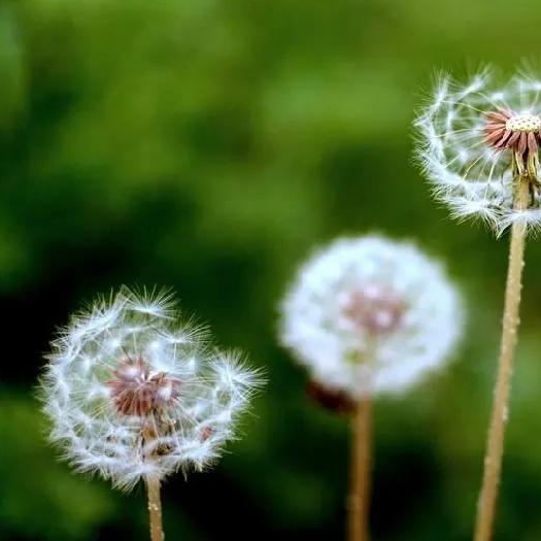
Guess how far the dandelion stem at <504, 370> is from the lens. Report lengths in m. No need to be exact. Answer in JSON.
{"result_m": 0.34}
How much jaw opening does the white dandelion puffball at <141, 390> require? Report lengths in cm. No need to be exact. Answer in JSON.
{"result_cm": 4}
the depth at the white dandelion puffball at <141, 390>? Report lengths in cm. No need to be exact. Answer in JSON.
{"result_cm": 33}
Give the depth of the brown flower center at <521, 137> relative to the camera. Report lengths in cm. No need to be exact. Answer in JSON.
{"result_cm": 33}
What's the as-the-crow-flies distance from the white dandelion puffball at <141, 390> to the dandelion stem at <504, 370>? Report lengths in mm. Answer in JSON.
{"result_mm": 75}
